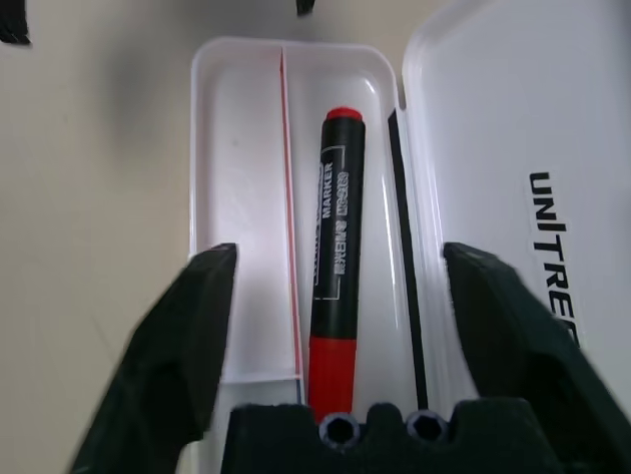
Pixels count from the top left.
<question>So how far away from us is the point at (481, 28) in this picture?
(a) 0.150 m (b) 0.324 m</question>
<answer>(a)</answer>
<question>Compared with the point at (45, 342), is the point at (173, 94) closer to the camera?
(a) Yes (b) No</question>
<answer>(b)</answer>
<question>camera to the point at (99, 296) distance pls
(a) 0.290 m (b) 0.154 m</question>
<answer>(b)</answer>
<question>Estimate depth: the point at (322, 24).
(a) 0.033 m (b) 0.190 m (c) 0.107 m (d) 0.060 m</question>
<answer>(b)</answer>
